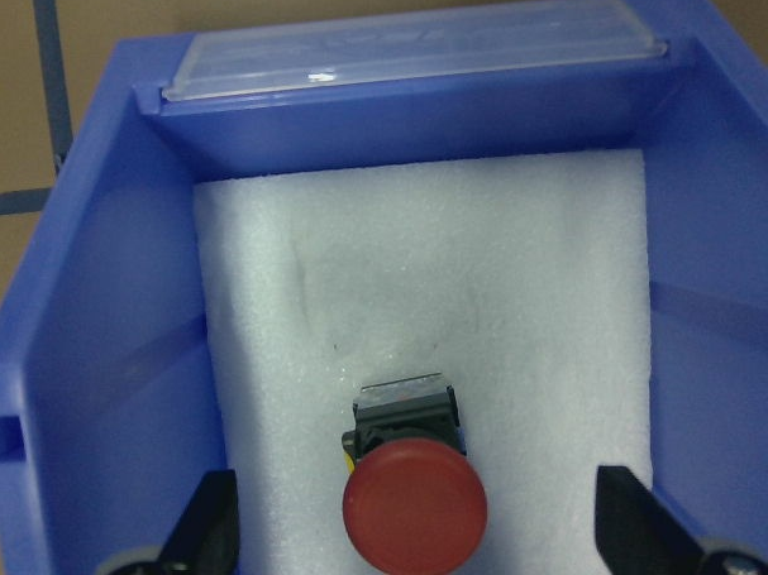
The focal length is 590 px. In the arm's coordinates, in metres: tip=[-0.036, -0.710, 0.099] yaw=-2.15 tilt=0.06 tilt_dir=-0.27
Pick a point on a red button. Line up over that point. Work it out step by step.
Red button: pixel (415, 499)
Spot straight below the gripper: (412, 483)
Offset right in the image ≈ 0.001 m
Offset up in the image ≈ -0.001 m
Image right, in the arm's axes = (cos(yaw), sin(yaw)) = (cos(-2.15), sin(-2.15)) = (-0.547, -0.837)
Image up, in the arm's axes = (-sin(yaw), cos(yaw)) = (0.837, -0.547)
Move = offset right × image right + offset up × image up = 0.001 × (-0.547, -0.837) + (-0.001) × (0.837, -0.547) = (-0.001, 0.000) m
Target = tip + move = (-0.036, -0.710) + (-0.001, 0.000) = (-0.037, -0.710) m
Distance to move = √((-0.001)² + 0.000²) = 0.001 m
Already lined up (within 0.02 m)? 0.001 < 0.02, so yes
